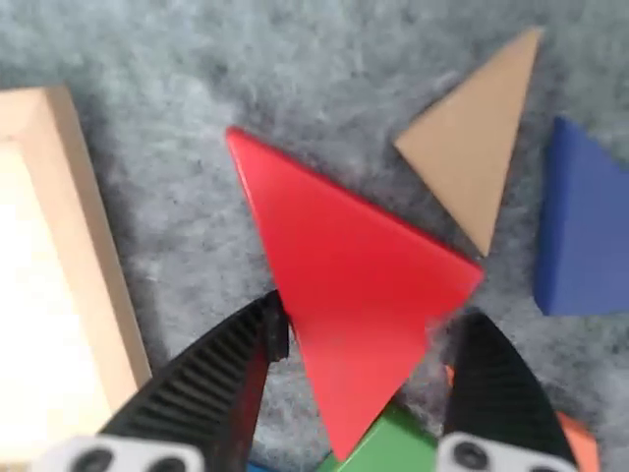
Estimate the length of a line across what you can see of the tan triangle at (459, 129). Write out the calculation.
Real size ≈ 2.1 cm
Edge pixels: (416, 118), (514, 143)
Apparent size = √((514 − 416)² + (143 − 118)²) = 101 px
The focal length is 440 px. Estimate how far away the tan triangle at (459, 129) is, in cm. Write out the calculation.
Distance from the camera = focal length × real size ÷ apparent size = 440 × 2.1 ÷ 101 = 9.1 cm
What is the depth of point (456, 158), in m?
0.09
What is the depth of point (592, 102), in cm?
9.6
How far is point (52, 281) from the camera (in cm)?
11.9
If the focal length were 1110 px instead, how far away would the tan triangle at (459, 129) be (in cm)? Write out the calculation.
Distance from the camera = focal length × real size ÷ apparent size = 1110 × 2.1 ÷ 101 = 23.1 cm
